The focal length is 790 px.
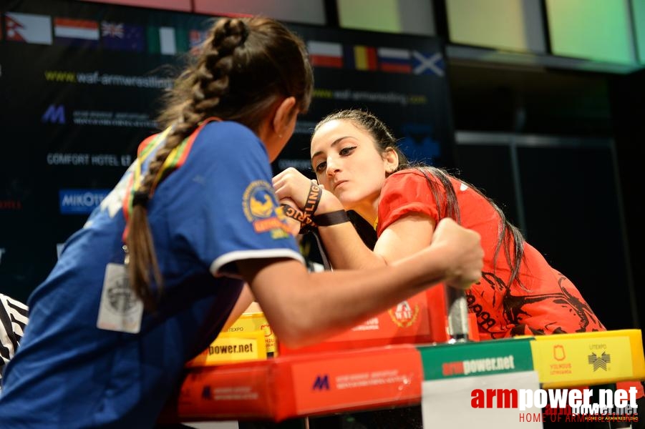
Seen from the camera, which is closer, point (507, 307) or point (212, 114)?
point (212, 114)

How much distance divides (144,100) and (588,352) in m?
3.03

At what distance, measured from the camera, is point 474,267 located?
1173 millimetres

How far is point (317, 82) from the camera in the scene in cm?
442

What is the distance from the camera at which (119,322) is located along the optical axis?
3.67ft

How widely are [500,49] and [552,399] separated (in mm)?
4343

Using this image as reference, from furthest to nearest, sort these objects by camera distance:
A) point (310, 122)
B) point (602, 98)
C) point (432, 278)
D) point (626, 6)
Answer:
point (602, 98)
point (626, 6)
point (310, 122)
point (432, 278)

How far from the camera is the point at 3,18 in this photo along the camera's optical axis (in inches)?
143

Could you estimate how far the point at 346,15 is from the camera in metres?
4.83

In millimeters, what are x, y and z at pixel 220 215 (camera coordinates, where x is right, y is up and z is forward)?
(-137, -1, 1059)

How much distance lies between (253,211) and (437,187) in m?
0.83

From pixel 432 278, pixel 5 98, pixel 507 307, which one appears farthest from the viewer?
pixel 5 98

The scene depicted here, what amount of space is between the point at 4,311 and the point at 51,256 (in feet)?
5.67

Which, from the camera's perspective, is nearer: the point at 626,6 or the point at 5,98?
the point at 5,98

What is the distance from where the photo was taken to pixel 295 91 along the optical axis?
4.15ft

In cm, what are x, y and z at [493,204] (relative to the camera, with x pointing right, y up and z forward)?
(41, 2, 190)

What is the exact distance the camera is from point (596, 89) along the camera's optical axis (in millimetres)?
6969

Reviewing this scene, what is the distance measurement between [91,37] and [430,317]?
3.01m

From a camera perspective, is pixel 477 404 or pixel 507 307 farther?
pixel 507 307

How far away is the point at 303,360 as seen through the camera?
1.02 m

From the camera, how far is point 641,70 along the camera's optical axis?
6.05 meters

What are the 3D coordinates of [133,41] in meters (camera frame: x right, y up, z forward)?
(-0.95, 0.87, 3.96)

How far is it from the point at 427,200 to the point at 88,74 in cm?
254
